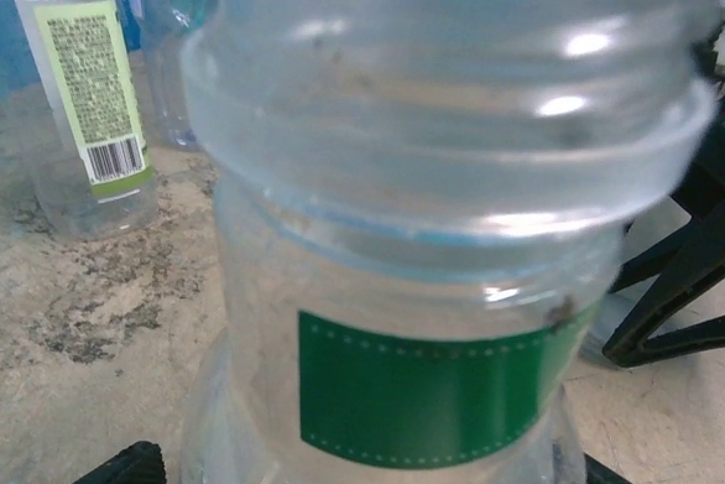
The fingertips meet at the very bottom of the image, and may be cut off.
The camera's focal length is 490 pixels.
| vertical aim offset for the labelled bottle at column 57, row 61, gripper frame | 70 mm up. |
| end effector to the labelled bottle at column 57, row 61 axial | 164 mm. |
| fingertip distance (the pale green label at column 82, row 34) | 220 mm. |
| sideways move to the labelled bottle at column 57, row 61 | 128 mm left. |
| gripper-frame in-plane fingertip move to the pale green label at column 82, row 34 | 116 mm left, then 81 mm up. |
